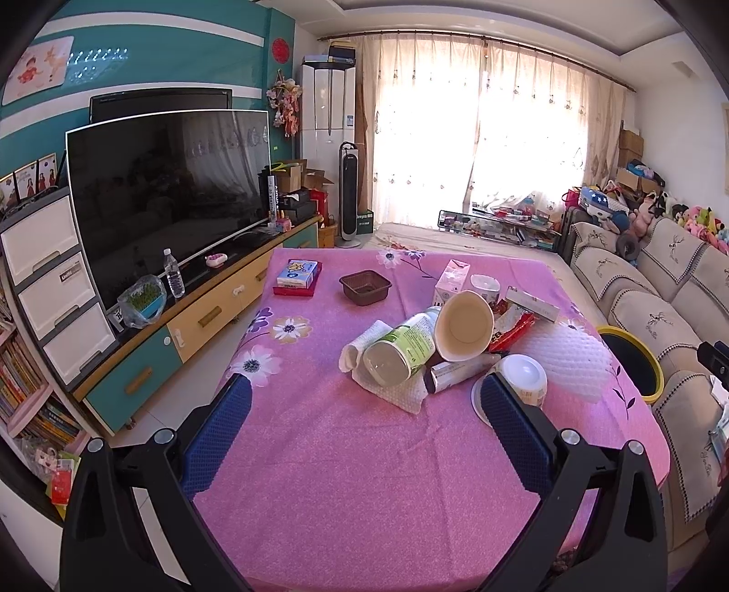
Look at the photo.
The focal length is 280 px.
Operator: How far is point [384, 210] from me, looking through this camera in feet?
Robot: 9.8
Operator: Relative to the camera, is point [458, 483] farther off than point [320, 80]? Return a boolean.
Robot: False
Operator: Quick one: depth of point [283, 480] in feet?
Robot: 0.7
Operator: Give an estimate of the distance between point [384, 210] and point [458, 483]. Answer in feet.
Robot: 9.9
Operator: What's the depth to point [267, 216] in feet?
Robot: 6.4
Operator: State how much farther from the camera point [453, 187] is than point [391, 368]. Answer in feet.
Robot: 7.9
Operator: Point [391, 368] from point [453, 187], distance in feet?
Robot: 9.4
